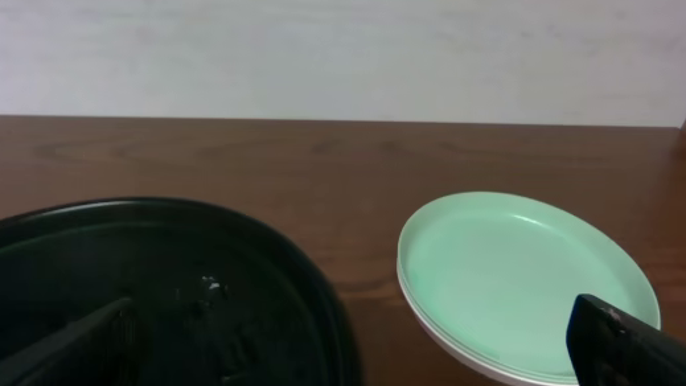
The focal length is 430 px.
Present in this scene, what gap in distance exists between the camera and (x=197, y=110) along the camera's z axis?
1.928ft

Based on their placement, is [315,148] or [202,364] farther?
[315,148]

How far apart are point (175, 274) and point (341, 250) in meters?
0.136

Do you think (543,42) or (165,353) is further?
(543,42)

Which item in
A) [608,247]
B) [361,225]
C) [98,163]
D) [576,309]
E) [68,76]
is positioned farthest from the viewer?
[68,76]

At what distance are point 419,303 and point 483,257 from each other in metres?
0.089

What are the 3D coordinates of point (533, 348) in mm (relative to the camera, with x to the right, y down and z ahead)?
(129, 105, 292)

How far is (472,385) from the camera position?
0.271 meters

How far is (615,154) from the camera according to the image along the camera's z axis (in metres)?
0.562

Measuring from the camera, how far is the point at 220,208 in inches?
15.29

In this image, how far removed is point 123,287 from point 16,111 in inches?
16.66

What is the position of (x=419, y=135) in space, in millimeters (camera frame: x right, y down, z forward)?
(105, -79, 585)

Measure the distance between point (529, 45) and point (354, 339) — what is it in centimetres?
47.6

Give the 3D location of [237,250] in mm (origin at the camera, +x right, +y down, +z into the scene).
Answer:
(-88, 48, 360)

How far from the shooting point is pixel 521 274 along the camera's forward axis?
34.6 centimetres

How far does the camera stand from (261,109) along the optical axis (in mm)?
591

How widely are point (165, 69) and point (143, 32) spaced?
0.166ft

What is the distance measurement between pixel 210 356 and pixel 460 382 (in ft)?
0.523

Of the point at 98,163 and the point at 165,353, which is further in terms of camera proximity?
the point at 98,163

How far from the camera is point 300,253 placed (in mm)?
340

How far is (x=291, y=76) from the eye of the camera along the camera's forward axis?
568mm

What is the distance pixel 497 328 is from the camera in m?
0.304

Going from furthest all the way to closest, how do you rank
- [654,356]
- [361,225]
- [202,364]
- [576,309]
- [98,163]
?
[98,163], [361,225], [202,364], [576,309], [654,356]
